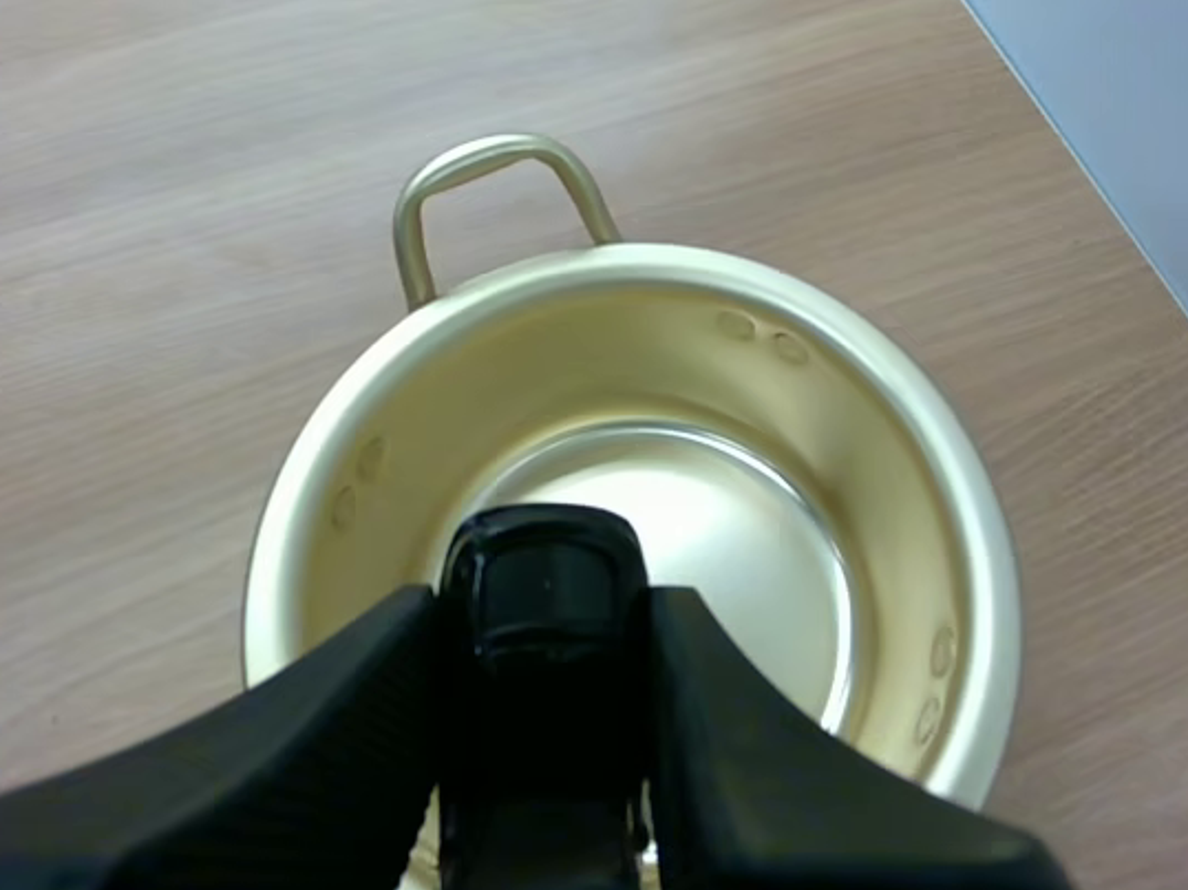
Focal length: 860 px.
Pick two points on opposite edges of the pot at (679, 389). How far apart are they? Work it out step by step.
True span ≈ 15.9 cm
Edges: (326, 398), (1000, 513)
Span in the image = √((1000 − 326)² + (513 − 398)²) = 684 px
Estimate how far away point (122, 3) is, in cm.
36.3
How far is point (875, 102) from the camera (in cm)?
33.2
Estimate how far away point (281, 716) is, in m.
0.08
